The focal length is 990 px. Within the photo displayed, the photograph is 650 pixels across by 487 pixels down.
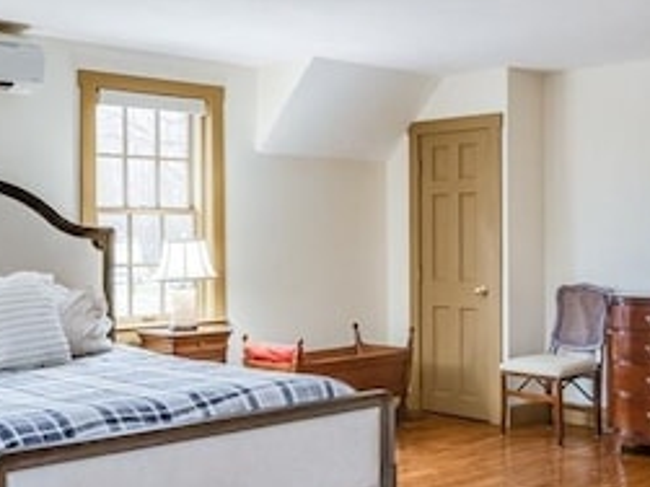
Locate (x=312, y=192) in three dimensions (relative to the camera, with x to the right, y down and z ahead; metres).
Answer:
(-0.09, -0.34, 6.59)

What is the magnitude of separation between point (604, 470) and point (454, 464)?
0.78 metres

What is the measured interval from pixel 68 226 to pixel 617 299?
307cm

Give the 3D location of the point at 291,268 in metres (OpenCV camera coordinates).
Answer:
(-0.22, 0.16, 6.46)

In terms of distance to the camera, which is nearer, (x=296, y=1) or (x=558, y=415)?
(x=296, y=1)

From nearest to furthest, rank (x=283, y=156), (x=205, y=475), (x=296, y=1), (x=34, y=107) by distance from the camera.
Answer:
(x=205, y=475) → (x=296, y=1) → (x=34, y=107) → (x=283, y=156)

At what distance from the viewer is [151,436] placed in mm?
3187

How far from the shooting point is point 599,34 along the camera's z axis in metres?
5.24

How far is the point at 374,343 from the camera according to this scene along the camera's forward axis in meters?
7.01

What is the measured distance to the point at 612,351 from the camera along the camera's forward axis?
18.4 feet

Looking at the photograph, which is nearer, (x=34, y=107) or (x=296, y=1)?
(x=296, y=1)

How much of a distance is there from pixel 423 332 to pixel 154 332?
83.6 inches

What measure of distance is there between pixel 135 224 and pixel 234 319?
0.87 metres

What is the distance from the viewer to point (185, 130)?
607 cm

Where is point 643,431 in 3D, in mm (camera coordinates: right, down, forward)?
(1769, 1041, 5459)

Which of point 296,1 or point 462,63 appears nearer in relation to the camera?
point 296,1

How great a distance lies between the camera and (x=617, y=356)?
5.59 metres

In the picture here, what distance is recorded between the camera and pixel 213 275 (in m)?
5.68

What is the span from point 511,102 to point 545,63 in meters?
0.32

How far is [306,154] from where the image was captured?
6533mm

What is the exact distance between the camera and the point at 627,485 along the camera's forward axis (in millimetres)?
4826

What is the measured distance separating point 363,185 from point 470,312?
1.17m

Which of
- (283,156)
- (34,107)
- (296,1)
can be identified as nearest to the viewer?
(296,1)
